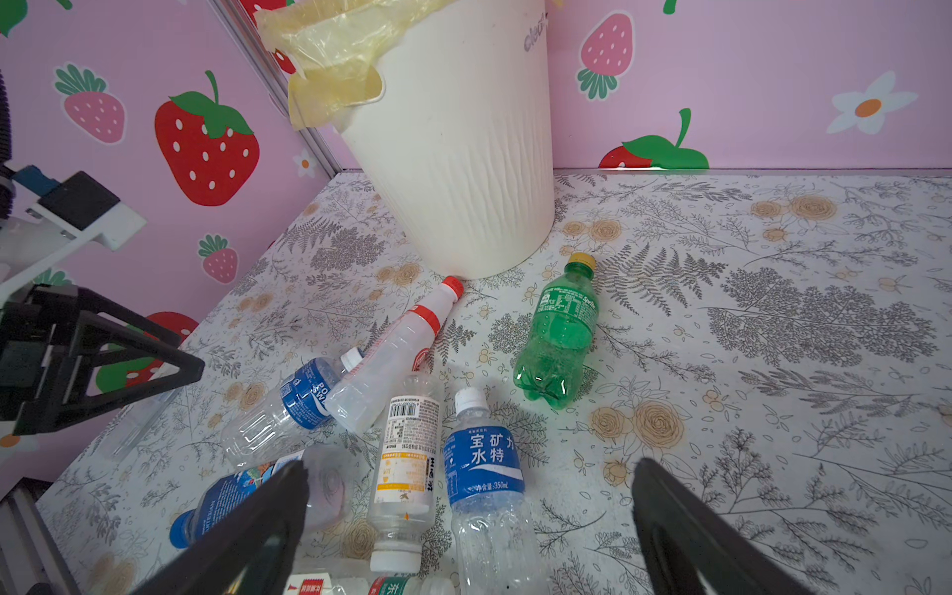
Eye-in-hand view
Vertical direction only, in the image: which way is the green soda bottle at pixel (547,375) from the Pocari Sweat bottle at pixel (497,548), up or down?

Up.

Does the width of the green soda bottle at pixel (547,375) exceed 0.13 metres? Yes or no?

No.

